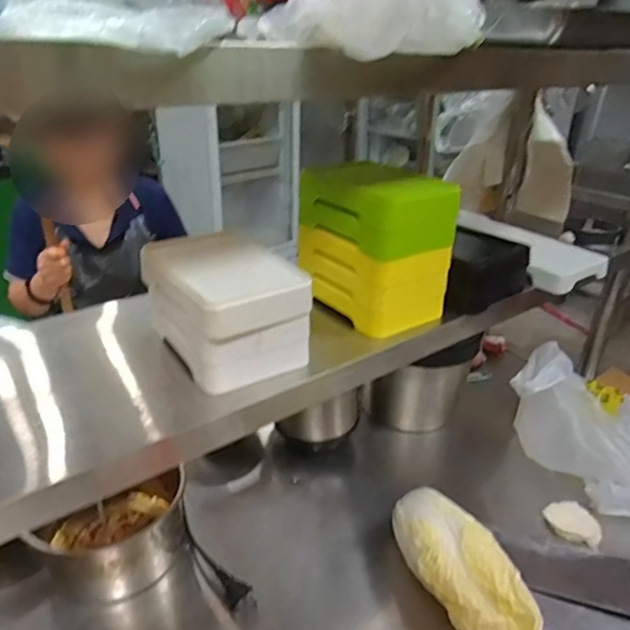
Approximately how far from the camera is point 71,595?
61.7 cm

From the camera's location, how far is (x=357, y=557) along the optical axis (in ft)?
2.26

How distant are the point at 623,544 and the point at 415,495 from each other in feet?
0.99

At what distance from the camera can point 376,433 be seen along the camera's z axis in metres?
0.94

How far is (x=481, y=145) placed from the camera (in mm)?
1084

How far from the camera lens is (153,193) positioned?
1445 millimetres

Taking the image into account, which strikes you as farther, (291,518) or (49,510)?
(291,518)

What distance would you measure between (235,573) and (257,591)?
34 millimetres

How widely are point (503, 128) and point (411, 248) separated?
0.60m

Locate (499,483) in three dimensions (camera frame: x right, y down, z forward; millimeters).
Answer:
(330, 303, 937)

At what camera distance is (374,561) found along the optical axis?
0.69 m

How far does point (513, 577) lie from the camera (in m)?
0.58

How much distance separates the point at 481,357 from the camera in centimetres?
113.3

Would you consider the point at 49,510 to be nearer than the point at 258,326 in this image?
Yes

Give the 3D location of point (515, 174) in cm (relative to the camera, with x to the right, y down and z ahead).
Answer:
(40.7, -28.3, 109.5)

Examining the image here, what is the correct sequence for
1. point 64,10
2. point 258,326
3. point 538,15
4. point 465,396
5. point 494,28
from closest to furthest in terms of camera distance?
point 64,10 < point 258,326 < point 538,15 < point 494,28 < point 465,396

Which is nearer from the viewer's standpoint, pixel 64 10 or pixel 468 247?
pixel 64 10

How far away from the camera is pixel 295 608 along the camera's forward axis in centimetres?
61.5

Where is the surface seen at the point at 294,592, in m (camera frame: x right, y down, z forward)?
(-0.025, 0.340, 0.631)

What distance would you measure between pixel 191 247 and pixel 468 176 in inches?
30.19

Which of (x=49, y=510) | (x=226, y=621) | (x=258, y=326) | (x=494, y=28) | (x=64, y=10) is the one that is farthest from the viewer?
(x=494, y=28)

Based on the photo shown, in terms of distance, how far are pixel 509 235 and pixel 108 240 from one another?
38.17 inches

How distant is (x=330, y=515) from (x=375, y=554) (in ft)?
0.26
